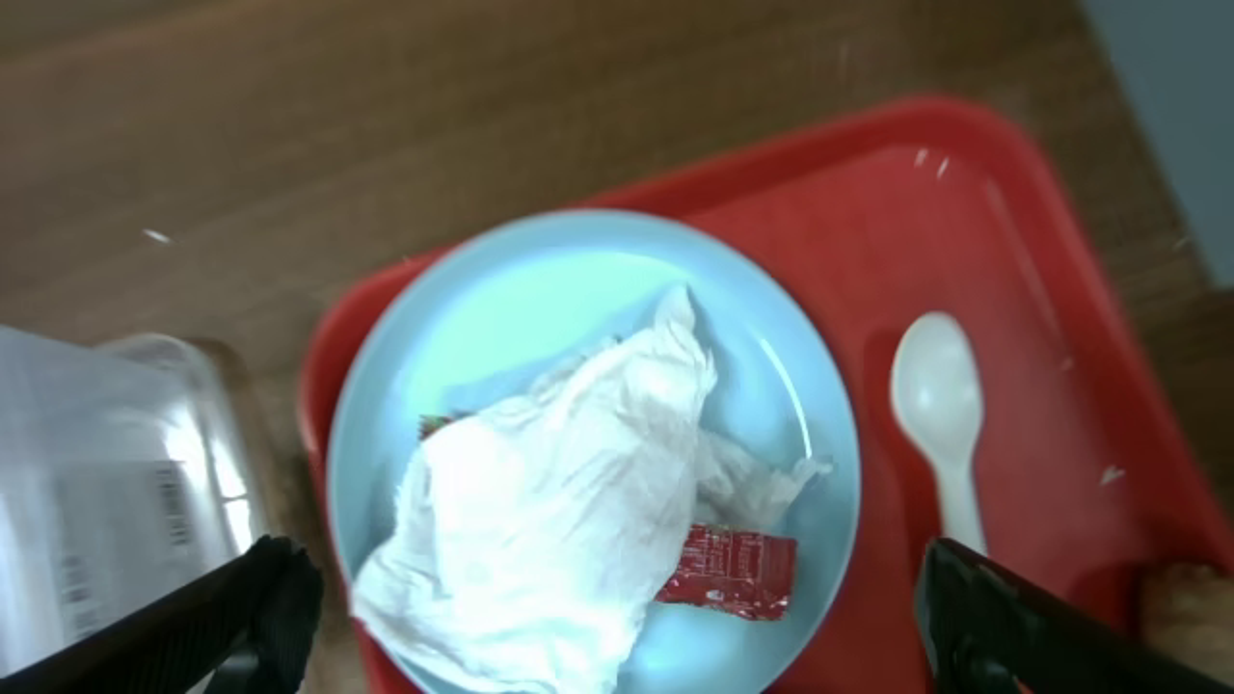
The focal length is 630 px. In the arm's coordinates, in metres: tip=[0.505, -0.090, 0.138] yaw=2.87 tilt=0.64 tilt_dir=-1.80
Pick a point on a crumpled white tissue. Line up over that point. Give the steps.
Crumpled white tissue: at (542, 502)
Going straight down, the gripper lands at: (625, 512)
Error right in the picture ~ -0.029 m
Error up in the picture ~ 0.002 m
Picture right, in the arm's axes = (cos(yaw), sin(yaw)) = (cos(2.87), sin(2.87)) = (-0.963, 0.268)
Picture up, in the arm's axes = (-sin(yaw), cos(yaw)) = (-0.268, -0.963)
Move = error right * picture right + error up * picture up = -0.029 * (-0.963, 0.268) + 0.002 * (-0.268, -0.963) = (0.027, -0.010) m
New position = tip + move = (0.505, -0.090) + (0.027, -0.010) = (0.532, -0.100) m
Length of the move = sqrt(0.027**2 + (-0.010)**2) = 0.029 m
Lined up before moving (within 0.02 m)? 0.029 >= 0.02, so no
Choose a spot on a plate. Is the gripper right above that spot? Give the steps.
Plate: at (579, 309)
Going straight down, the gripper lands at: (625, 512)
Error right in the picture ~ -0.018 m
Error up in the picture ~ 0.073 m
Picture right, in the arm's axes = (cos(yaw), sin(yaw)) = (cos(2.87), sin(2.87)) = (-0.963, 0.268)
Picture up, in the arm's axes = (-sin(yaw), cos(yaw)) = (-0.268, -0.963)
Move = error right * picture right + error up * picture up = -0.018 * (-0.963, 0.268) + 0.073 * (-0.268, -0.963) = (-0.002, -0.075) m
New position = tip + move = (0.505, -0.090) + (-0.002, -0.075) = (0.503, -0.165) m
Length of the move = sqrt((-0.002)**2 + (-0.075)**2) = 0.075 m
Lined up (within 0.02 m)? 0.075 >= 0.02, so no
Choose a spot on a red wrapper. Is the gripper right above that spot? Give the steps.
Red wrapper: at (733, 573)
Going straight down, the gripper lands at: (625, 512)
Error right in the picture ~ 0.034 m
Error up in the picture ~ -0.018 m
Picture right, in the arm's axes = (cos(yaw), sin(yaw)) = (cos(2.87), sin(2.87)) = (-0.963, 0.268)
Picture up, in the arm's axes = (-sin(yaw), cos(yaw)) = (-0.268, -0.963)
Move = error right * picture right + error up * picture up = 0.034 * (-0.963, 0.268) + (-0.018) * (-0.268, -0.963) = (-0.028, 0.026) m
New position = tip + move = (0.505, -0.090) + (-0.028, 0.026) = (0.477, -0.064) m
Length of the move = sqrt((-0.028)**2 + 0.026**2) = 0.038 m
Lined up (within 0.02 m)? 0.038 >= 0.02, so no
